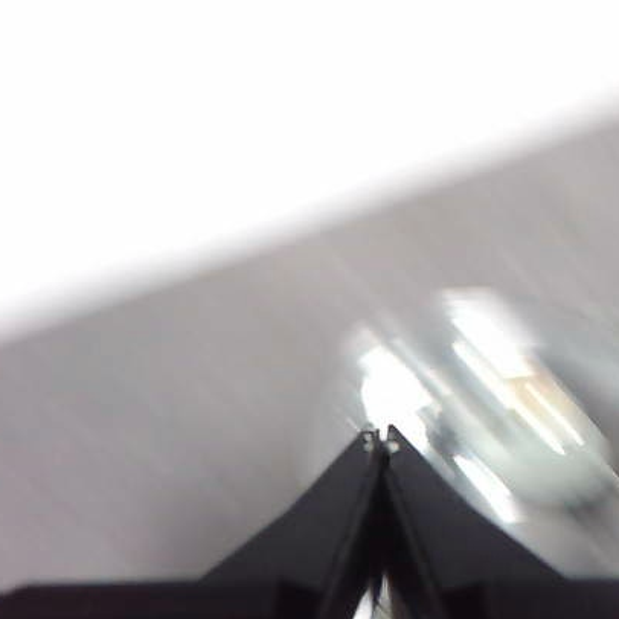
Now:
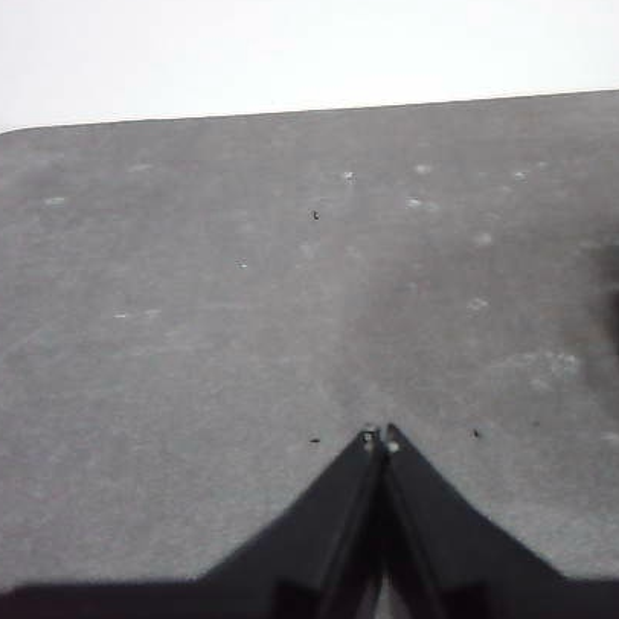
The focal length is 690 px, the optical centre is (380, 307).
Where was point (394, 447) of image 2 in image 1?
on the gripper
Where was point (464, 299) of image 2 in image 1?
hidden
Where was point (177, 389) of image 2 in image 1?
out of view
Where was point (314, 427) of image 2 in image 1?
out of view
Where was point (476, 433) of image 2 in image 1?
out of view
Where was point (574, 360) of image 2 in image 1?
out of view
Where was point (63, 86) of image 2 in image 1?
out of view
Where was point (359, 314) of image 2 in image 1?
out of view
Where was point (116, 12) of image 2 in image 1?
out of view
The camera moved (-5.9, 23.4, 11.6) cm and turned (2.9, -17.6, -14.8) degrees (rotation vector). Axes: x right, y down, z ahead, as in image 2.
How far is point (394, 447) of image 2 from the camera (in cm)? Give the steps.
Match in image 1: it moves with the camera, so can't triangulate
Estimated depth ≈ 11.7 cm
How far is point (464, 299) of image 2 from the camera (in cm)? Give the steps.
Match in image 1: hidden, so can't triangulate
Estimated depth ≈ 40.8 cm
